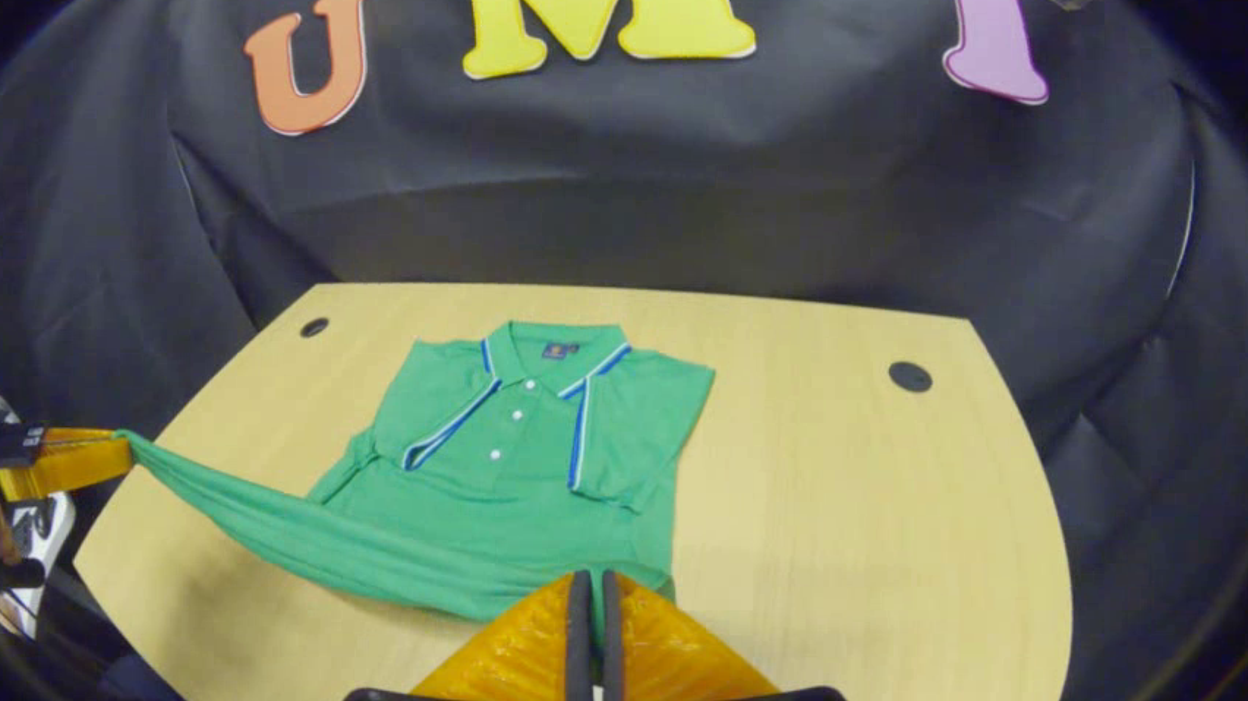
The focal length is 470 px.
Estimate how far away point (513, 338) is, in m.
0.588
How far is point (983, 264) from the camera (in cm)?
44.9
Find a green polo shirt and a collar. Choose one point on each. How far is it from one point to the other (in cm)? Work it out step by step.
Green polo shirt: pixel (501, 486), depth ≈ 40.8 cm
Collar: pixel (598, 337), depth ≈ 56.9 cm
Offset in the image plane ≈ 18.9 cm
Depth offset = 56.9 - 40.8 = 16.1 cm
Straight-line distance = sqrt(offset in the image plane^2 + depth offset^2) = sqrt(18.9^2 + 16.1^2) = 24.8 cm
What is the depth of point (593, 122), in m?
0.480
